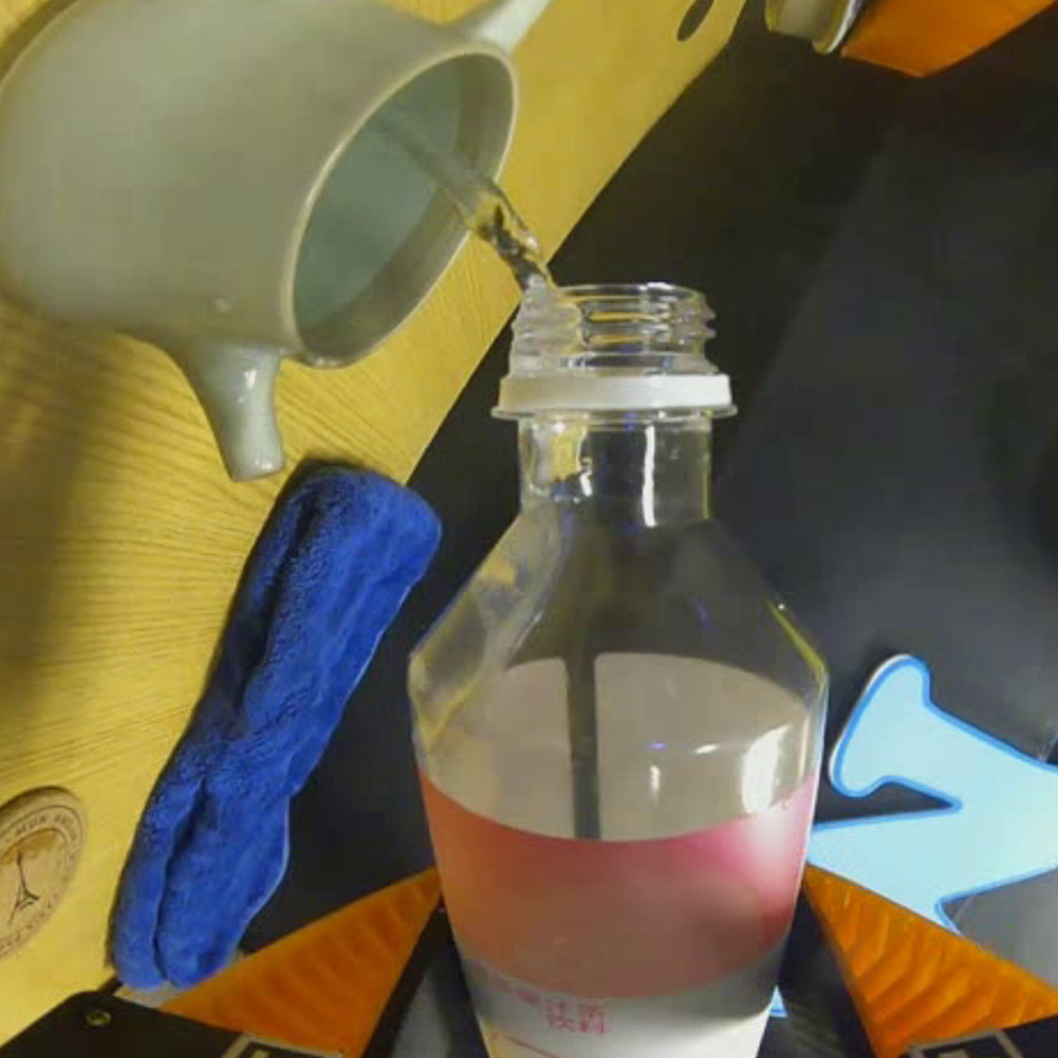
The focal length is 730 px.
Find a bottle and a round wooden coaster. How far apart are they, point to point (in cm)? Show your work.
Bottle: pixel (616, 671), depth ~ 7.9 cm
Round wooden coaster: pixel (33, 831), depth ~ 20.4 cm
Difference in the image plane ~ 26.2 cm
Depth difference = 20.4 - 7.9 = 12.5 cm
Straight-line distance = sqrt(difference in the image plane**2 + depth difference**2) = sqrt(26.2**2 + 12.5**2) = 29.0 cm
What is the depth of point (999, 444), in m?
0.485
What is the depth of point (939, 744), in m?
0.487
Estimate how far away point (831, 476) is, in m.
0.477
